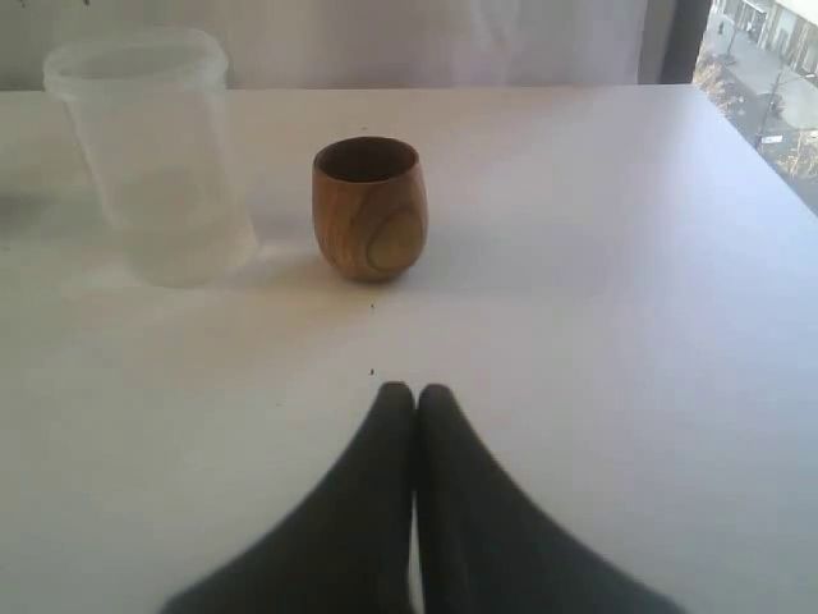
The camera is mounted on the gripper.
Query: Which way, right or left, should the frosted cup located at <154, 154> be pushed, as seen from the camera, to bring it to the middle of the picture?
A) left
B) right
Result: B
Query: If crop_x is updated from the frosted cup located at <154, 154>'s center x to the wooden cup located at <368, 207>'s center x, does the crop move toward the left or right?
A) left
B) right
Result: B
